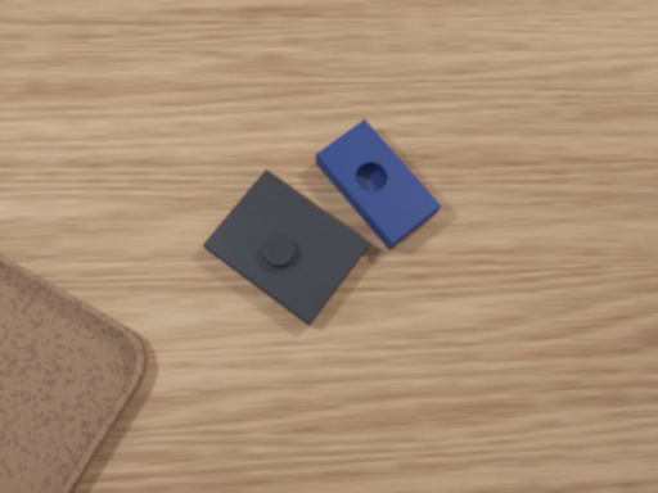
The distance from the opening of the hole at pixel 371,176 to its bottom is 0.5 inches.
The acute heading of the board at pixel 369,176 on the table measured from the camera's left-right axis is 51 deg.
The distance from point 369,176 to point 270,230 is 3.4 inches.
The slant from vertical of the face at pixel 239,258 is 90 deg.
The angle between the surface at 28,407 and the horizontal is 0 deg.
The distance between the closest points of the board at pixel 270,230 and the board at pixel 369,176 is 0.4 inches.
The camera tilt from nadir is 16 deg.
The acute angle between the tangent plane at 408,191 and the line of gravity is 90 deg.
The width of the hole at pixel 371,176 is 0.9 inches.
